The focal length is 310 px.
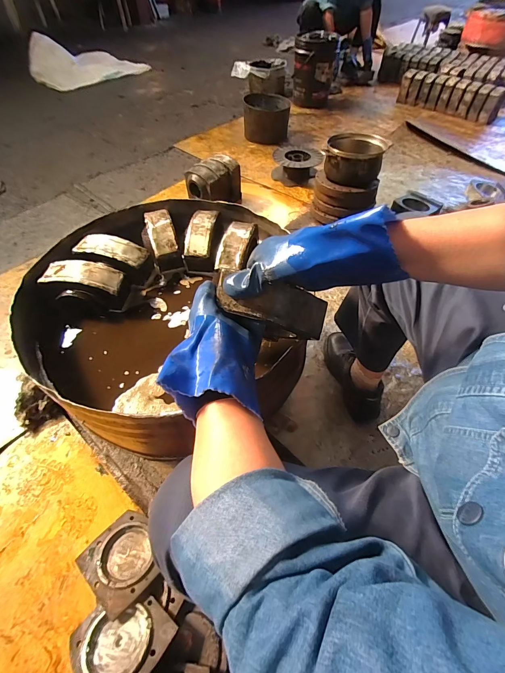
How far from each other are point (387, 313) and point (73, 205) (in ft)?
5.50

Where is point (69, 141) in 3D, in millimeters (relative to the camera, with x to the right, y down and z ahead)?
(-1201, -1283, 2058)

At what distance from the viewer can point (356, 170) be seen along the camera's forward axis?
1.20m

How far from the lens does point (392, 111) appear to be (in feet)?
7.22

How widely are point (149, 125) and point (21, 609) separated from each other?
2559 millimetres

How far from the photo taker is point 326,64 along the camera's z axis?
1.96m

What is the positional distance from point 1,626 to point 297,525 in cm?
91.2

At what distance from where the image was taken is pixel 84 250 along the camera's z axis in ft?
2.33

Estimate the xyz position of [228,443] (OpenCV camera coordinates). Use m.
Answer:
(-0.021, 0.094, 0.275)

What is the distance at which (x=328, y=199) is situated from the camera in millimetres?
1282

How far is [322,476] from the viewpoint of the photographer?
0.34m

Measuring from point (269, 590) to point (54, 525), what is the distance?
83.8 cm

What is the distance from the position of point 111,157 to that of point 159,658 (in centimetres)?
227.7

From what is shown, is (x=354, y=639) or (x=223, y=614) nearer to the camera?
(x=354, y=639)

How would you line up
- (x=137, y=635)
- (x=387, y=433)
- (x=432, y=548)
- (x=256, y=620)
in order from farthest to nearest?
(x=137, y=635)
(x=387, y=433)
(x=432, y=548)
(x=256, y=620)

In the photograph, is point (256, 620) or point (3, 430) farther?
point (3, 430)

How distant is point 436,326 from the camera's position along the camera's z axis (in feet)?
1.68

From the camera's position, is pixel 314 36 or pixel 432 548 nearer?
pixel 432 548

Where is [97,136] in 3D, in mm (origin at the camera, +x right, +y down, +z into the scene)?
(-1049, -1348, 2110)

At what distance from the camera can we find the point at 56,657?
2.144ft

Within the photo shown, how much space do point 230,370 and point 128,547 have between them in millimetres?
656

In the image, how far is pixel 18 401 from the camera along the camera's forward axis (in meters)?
0.91

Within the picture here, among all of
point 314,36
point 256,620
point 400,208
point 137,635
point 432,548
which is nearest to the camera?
point 256,620
